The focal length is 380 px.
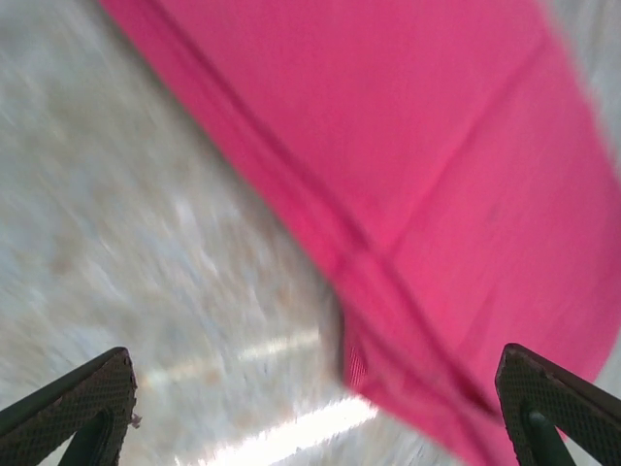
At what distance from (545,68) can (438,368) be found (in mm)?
244

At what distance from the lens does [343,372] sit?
210 millimetres

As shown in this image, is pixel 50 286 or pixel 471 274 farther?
pixel 471 274

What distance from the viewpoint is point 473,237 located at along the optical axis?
0.255 meters

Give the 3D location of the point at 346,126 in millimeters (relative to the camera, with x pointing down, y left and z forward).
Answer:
(-61, -21, 210)

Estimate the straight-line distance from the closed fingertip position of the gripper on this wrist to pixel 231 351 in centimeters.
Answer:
9.8

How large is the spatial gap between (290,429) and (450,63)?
0.243 metres

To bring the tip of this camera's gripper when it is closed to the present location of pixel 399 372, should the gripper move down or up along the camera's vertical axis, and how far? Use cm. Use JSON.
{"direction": "down", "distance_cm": 4.8}

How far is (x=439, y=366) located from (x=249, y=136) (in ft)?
0.584

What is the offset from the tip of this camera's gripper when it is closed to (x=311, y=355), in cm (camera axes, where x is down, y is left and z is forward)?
(3.0, 0.0, 10.6)

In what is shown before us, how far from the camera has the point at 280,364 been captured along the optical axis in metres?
0.194

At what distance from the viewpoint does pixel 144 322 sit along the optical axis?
0.166 meters

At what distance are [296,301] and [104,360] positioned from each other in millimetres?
121

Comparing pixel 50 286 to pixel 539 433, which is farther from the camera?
pixel 50 286

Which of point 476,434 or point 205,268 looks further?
point 476,434

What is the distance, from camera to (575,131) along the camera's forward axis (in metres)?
0.309

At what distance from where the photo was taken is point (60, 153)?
153 millimetres

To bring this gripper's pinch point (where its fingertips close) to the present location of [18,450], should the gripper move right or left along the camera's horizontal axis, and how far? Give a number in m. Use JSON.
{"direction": "left", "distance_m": 0.048}

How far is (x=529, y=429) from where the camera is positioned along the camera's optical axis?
82 mm

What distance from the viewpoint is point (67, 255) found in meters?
0.154

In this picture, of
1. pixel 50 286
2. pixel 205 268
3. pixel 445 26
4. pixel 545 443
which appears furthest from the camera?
pixel 445 26

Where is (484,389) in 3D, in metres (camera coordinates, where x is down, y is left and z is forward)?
(0.099, -0.114, 0.245)

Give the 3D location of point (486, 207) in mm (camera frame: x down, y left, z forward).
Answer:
(-20, -122, 261)

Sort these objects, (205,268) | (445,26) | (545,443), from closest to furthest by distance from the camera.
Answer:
1. (545,443)
2. (205,268)
3. (445,26)

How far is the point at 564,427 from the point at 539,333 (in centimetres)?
23.9

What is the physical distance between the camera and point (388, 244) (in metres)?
0.222

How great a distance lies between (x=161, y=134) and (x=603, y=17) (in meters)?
0.387
